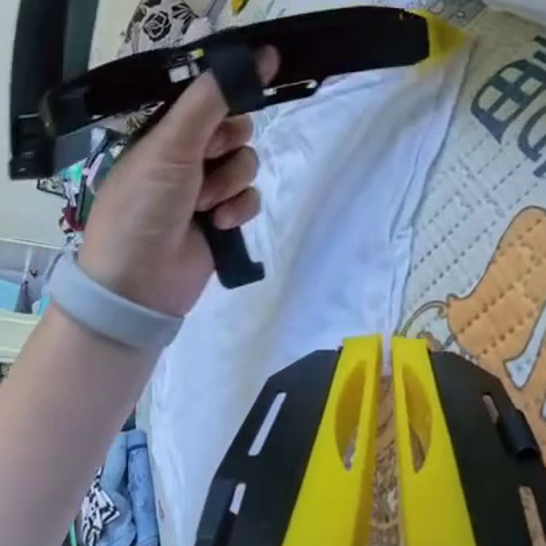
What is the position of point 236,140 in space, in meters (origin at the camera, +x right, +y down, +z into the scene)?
(-0.019, -0.063, 0.180)

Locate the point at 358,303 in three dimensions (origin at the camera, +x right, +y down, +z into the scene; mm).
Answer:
(43, 15, 188)

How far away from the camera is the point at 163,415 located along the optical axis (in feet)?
2.051

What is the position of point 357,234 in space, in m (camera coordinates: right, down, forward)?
(0.045, -0.022, 0.202)

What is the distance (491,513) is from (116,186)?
17.2 cm

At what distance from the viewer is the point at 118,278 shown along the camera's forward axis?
0.163 meters

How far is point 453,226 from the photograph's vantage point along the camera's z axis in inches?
5.65

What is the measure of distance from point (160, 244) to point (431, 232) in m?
0.117

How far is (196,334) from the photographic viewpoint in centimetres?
46.5

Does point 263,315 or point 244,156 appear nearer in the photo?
point 244,156

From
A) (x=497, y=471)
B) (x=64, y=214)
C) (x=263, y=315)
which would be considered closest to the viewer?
(x=497, y=471)

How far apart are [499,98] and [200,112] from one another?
0.124 metres

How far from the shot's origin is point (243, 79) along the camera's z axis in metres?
0.142

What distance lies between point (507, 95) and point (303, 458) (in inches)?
6.34

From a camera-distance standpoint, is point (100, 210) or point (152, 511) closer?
point (100, 210)

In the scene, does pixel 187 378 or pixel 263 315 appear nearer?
pixel 263 315

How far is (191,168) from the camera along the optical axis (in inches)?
6.20

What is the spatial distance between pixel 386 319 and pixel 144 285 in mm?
111

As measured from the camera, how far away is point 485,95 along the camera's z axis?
0.144 metres

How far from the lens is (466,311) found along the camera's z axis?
0.417ft

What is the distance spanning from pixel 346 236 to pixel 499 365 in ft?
0.393

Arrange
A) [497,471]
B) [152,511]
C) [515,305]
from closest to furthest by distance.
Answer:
1. [497,471]
2. [515,305]
3. [152,511]

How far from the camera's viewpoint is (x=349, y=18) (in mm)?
146
